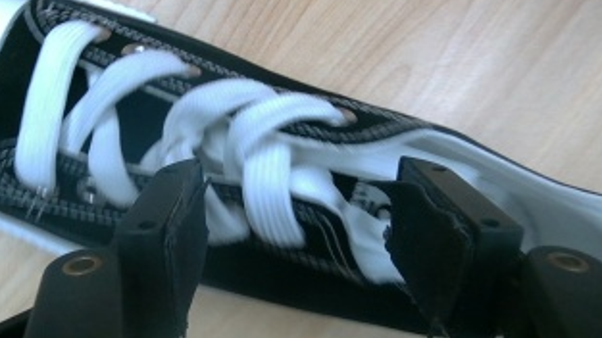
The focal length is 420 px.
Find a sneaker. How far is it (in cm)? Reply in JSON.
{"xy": [52, 96], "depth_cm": 14.8}
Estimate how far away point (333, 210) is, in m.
0.15
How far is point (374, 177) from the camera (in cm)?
15.8
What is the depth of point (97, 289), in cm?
6.8
